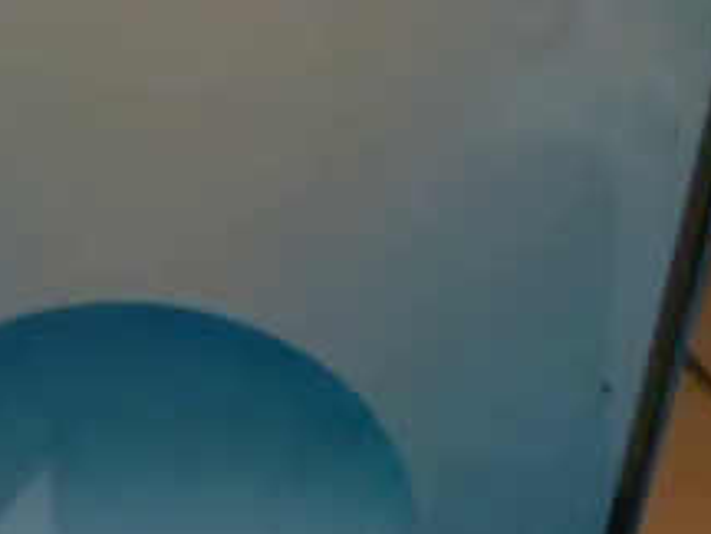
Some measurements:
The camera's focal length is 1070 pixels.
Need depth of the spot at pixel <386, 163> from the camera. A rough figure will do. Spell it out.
Seven centimetres.
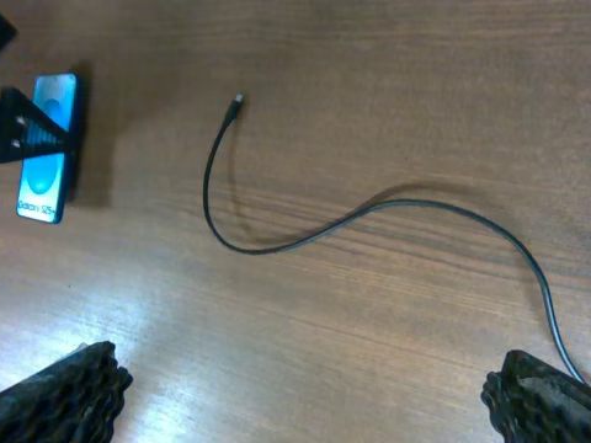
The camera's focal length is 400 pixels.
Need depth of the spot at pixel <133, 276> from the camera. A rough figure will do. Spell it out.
Forty-two centimetres.
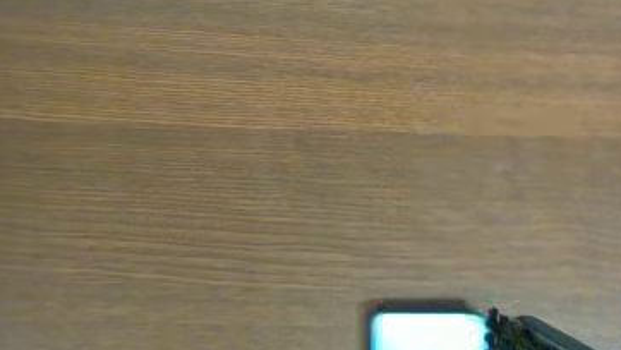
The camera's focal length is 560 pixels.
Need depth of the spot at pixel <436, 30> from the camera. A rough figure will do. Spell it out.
Forty centimetres.
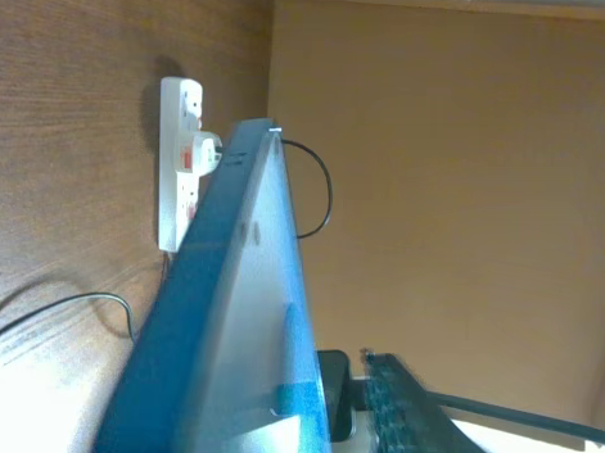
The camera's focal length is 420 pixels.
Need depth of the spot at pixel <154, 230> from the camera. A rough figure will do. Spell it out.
Fifty-one centimetres.
